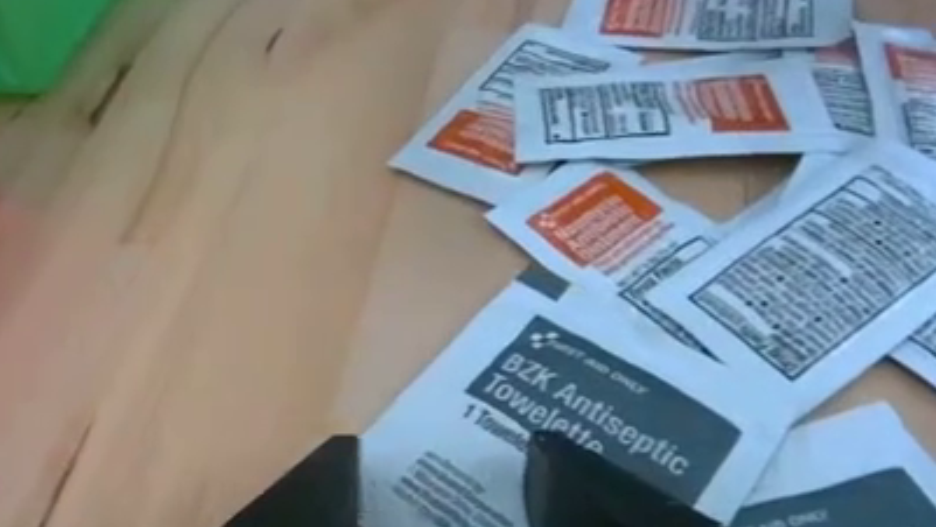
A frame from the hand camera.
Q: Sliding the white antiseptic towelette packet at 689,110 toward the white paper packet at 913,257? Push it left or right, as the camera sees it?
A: right
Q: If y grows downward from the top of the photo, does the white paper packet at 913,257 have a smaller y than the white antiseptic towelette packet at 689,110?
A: no
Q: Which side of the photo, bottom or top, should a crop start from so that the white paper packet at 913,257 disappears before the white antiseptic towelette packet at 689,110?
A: bottom
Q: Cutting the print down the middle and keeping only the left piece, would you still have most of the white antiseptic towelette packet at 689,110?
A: no
